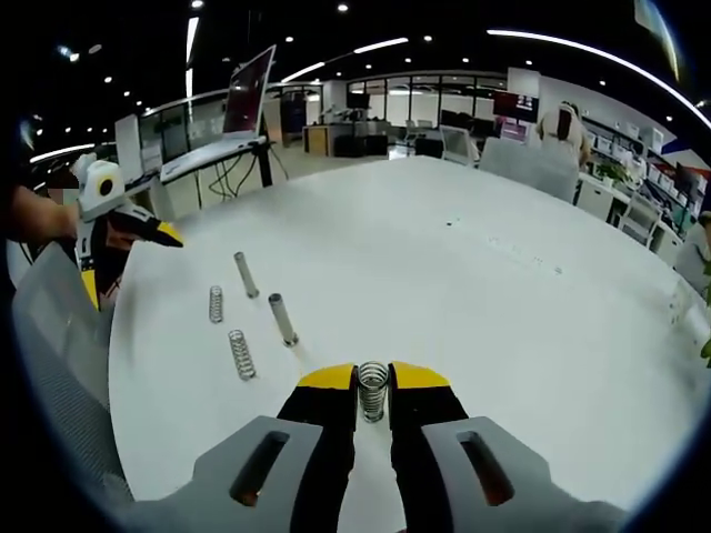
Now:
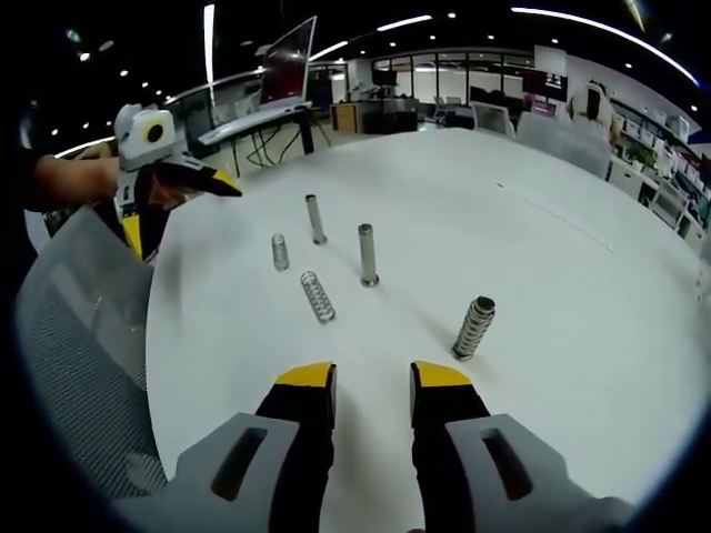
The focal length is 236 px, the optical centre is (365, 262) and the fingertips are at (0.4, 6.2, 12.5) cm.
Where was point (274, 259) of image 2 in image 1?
[210, 311]
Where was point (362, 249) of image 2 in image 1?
[276, 316]
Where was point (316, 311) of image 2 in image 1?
[239, 368]
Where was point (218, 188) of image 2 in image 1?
[162, 239]
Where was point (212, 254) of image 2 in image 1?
[161, 299]
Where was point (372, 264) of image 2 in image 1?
[289, 329]
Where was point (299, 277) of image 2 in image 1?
[227, 333]
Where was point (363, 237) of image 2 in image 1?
[275, 306]
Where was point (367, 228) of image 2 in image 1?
[277, 298]
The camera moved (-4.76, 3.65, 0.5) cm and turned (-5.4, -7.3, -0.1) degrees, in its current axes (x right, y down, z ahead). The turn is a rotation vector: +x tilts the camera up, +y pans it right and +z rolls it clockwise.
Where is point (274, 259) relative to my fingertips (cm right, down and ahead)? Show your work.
Match in image 1: (210, 311)
Lens distortion: too large to triangulate
Depth ≈ 24.3 cm
Right of the camera ≈ -9.8 cm
Down from the camera ≈ -0.3 cm
From the fingertips = (right, down, depth) − fingertips = (-9.8, -0.3, 24.3) − (0.4, 6.2, 12.5) = (-10.2, -6.5, 11.8) cm
Between the fingers? no
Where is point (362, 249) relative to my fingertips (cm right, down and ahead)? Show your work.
Match in image 1: (276, 316)
Lens distortion: too large to triangulate
Depth ≈ 18.8 cm
Right of the camera = (x − centre x) × depth / focal length = (362 − 365) × 18.8 / 236 = -0.2 cm
Down from the camera = (y − centre y) × depth / focal length = (249 − 262) × 18.8 / 236 = -1.0 cm
From the fingertips = (right, down, depth) − fingertips = (-0.2, -1.0, 18.8) − (0.4, 6.2, 12.5) = (-0.6, -7.2, 6.3) cm
Between the fingers? no
